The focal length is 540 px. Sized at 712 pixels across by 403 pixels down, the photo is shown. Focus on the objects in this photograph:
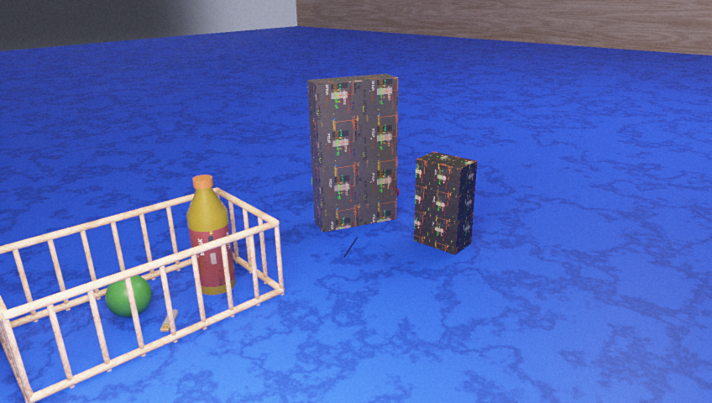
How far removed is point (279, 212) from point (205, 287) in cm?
34.4

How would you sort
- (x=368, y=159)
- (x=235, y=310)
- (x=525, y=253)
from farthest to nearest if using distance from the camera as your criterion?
1. (x=368, y=159)
2. (x=525, y=253)
3. (x=235, y=310)

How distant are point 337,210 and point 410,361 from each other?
433 mm

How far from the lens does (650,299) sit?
851 mm

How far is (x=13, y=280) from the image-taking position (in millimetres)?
938

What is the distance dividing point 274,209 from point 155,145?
702 millimetres

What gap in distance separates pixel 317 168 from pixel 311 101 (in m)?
0.13

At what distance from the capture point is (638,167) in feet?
4.71

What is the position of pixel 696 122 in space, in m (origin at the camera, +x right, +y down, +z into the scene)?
(1.188, -0.277, 1.868)

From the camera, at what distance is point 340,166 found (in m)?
1.06

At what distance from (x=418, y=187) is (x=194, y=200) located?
0.41 m

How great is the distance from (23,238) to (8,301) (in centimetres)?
26.5

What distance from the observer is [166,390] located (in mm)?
678

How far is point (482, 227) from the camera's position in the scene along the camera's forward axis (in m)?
1.10

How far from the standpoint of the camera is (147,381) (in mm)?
694

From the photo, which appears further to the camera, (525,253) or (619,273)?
(525,253)

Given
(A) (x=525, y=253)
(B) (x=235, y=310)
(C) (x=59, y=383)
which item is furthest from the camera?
(A) (x=525, y=253)

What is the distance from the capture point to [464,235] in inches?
39.66

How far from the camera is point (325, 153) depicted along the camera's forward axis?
3.402 ft

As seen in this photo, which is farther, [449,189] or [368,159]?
[368,159]

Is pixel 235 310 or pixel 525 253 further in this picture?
pixel 525 253

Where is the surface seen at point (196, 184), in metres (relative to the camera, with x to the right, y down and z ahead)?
(-0.248, -0.027, 0.830)

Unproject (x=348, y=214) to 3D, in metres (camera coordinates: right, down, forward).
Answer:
(-0.016, 0.027, 1.104)
